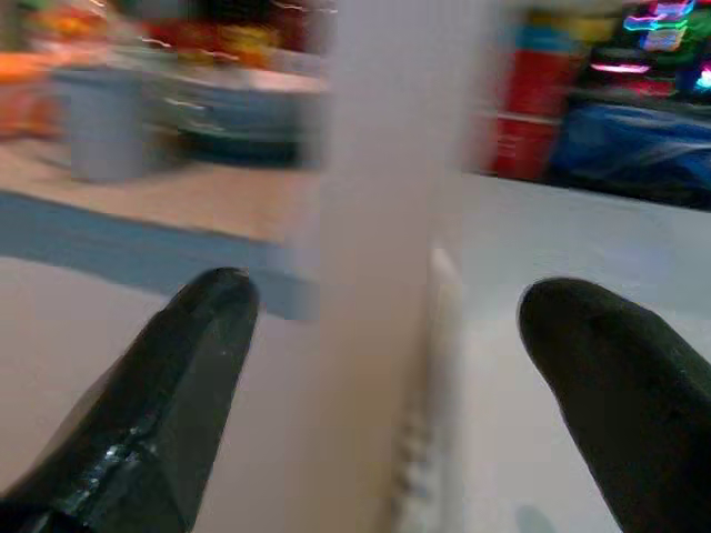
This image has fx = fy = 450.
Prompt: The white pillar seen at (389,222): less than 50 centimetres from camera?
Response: yes

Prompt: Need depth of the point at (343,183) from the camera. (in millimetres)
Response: I'd estimate 276 millimetres.

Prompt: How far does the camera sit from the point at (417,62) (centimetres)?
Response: The camera is 23.4 centimetres from the point at (417,62).

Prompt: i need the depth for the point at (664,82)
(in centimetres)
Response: Close to 82.4 centimetres.

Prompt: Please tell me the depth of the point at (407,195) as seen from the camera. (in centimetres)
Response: Maybe 27.0 centimetres.

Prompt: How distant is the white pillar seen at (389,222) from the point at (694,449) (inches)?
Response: It comes to 9.0 inches.

